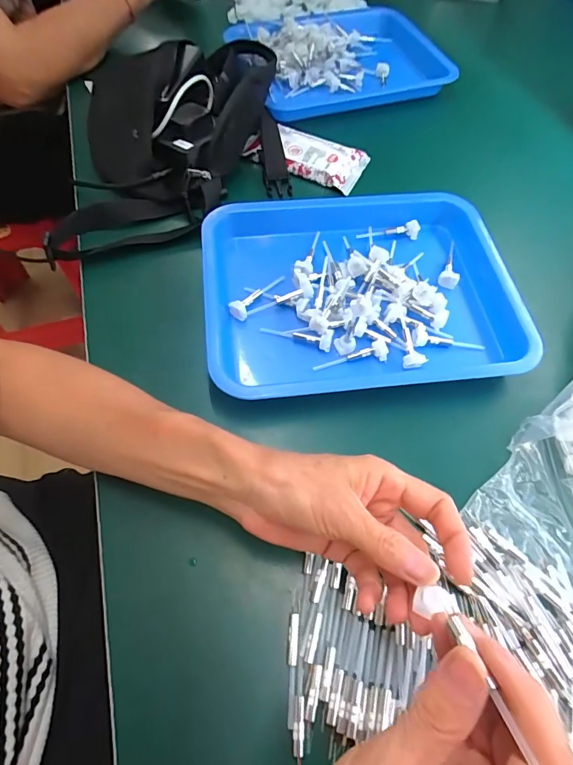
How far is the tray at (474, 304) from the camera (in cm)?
41.5
